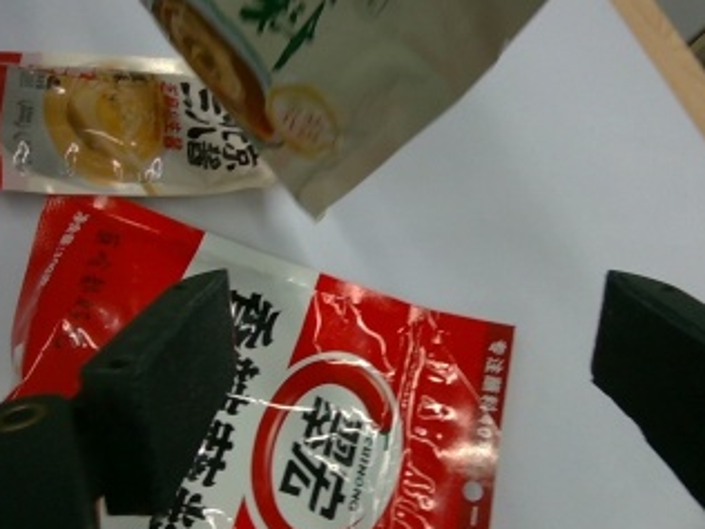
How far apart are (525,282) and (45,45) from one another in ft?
0.929

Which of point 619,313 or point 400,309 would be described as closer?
point 619,313

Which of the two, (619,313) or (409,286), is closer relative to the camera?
(619,313)

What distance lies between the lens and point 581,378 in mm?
256

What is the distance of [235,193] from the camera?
0.248 metres

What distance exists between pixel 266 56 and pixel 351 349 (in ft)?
0.434

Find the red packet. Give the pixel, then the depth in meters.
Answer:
(346, 445), 0.212 meters

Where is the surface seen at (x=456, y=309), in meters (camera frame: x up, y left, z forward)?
(-0.023, -0.055, 0.254)

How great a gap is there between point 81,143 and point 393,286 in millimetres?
158

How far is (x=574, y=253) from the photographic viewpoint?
0.933 feet

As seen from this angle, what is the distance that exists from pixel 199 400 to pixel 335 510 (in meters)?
0.143

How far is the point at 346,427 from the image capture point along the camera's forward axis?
0.705ft

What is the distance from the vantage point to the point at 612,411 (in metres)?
0.253

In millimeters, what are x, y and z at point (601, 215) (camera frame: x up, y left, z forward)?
(31, -158, 300)

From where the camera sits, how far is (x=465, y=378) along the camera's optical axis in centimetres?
22.9

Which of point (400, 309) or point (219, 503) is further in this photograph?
point (400, 309)

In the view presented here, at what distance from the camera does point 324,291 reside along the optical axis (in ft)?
0.783

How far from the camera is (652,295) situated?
0.273 ft
